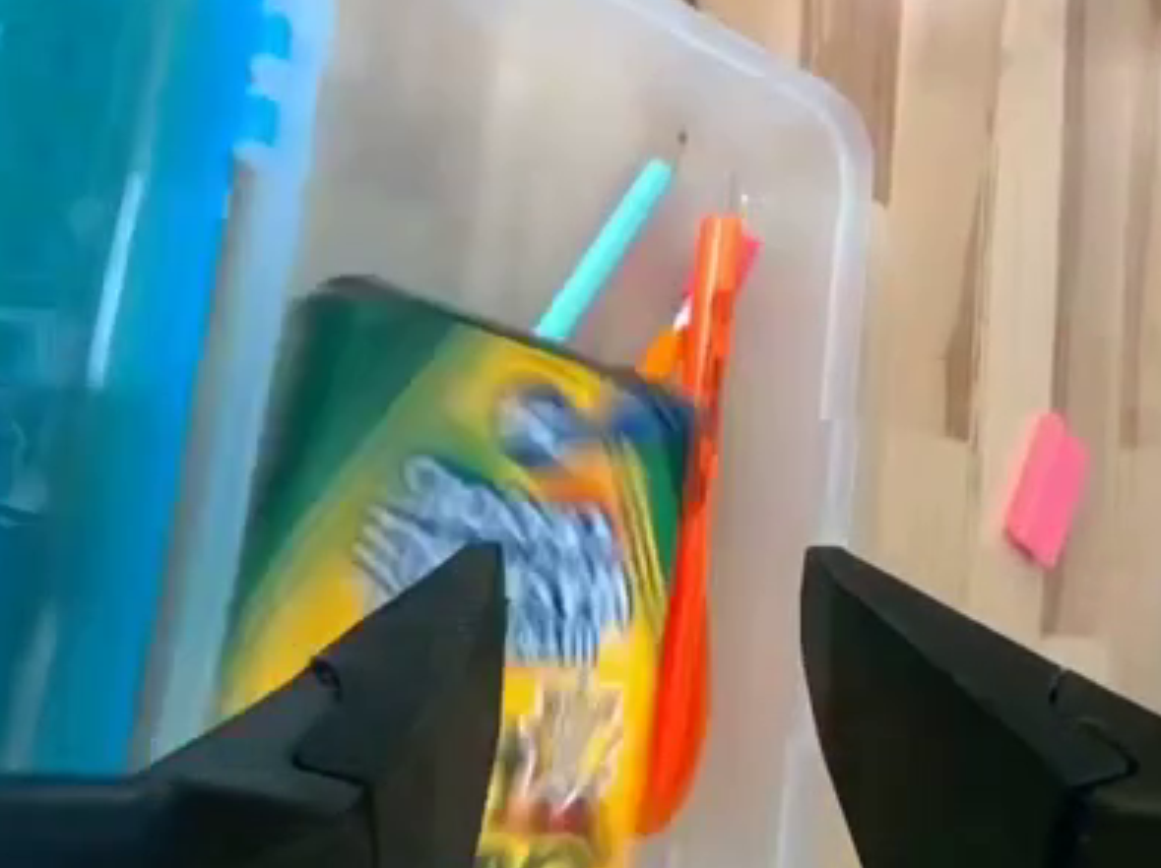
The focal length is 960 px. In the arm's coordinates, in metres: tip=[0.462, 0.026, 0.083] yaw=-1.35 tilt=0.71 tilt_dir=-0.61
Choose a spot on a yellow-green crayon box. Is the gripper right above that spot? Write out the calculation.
Yellow-green crayon box: at (453, 435)
Spot straight below the gripper: (391, 568)
Offset right in the picture ≈ -0.006 m, ignoring height (the point only appears right of the landing spot because of the viewpoint)
Offset up in the picture ≈ 0.022 m
Picture right, in the arm's axes = (cos(yaw), sin(yaw)) = (cos(-1.35), sin(-1.35)) = (0.219, -0.976)
Picture up, in the arm's axes = (-sin(yaw), cos(yaw)) = (0.976, 0.219)
Move = offset right × picture right + offset up × picture up = -0.006 × (0.219, -0.976) + 0.022 × (0.976, 0.219) = (0.020, 0.011) m
Target = tip + move = (0.462, 0.026) + (0.020, 0.011) = (0.482, 0.037) m
Distance to move = √(0.020² + 0.011²) = 0.023 m
Lined up (within 0.02 m)? 0.023 ≥ 0.02, so no
